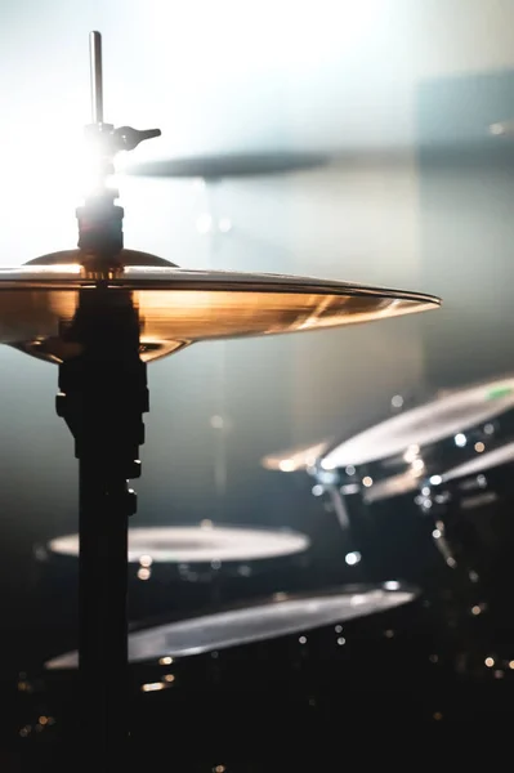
Query: Say how far the drum head at x=255, y=624 is from the cymbal stand at x=103, y=439. Answer in metres. Tell me briefly.
Result: Estimated: 0.355 m.
Query: Need the drum head at x=255, y=624's length. Answer in metres. Tell me briefly.
Result: 0.310 m, roughly.
